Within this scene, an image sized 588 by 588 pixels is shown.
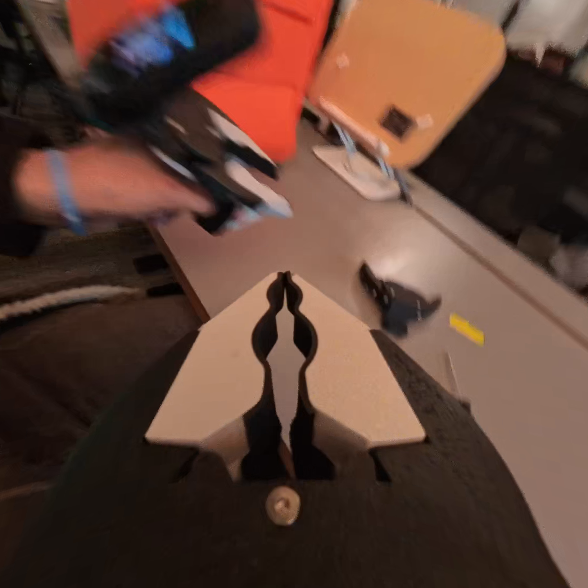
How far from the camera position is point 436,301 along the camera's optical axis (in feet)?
1.477

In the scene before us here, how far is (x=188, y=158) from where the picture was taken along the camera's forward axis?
0.693 feet

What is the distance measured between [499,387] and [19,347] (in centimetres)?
54.1

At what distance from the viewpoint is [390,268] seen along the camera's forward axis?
510 mm

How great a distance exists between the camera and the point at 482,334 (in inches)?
18.22

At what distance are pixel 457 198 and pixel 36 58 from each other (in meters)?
2.372

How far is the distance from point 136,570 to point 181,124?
235mm

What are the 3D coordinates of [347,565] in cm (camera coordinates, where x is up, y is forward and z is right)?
(-4.0, 4.1, 0.8)

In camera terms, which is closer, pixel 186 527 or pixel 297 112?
pixel 186 527

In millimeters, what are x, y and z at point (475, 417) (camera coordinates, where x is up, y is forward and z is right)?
(-151, 348, 219)

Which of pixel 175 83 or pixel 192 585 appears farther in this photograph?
pixel 175 83

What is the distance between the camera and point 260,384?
0.249 ft

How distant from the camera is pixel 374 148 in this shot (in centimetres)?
58.1

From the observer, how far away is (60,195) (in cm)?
20.1

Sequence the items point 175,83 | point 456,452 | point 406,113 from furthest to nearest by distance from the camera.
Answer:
point 406,113 → point 175,83 → point 456,452

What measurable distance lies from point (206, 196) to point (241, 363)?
0.195 m

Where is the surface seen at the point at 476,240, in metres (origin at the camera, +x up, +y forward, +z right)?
(0.123, 0.699, 0.430)

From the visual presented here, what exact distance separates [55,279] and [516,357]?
138.2cm

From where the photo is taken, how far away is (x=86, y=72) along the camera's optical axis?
6.56 inches

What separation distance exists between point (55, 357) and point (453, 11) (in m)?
0.771

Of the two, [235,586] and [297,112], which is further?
[297,112]

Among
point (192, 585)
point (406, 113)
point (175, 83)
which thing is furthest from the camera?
point (406, 113)

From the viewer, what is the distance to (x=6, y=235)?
0.678ft
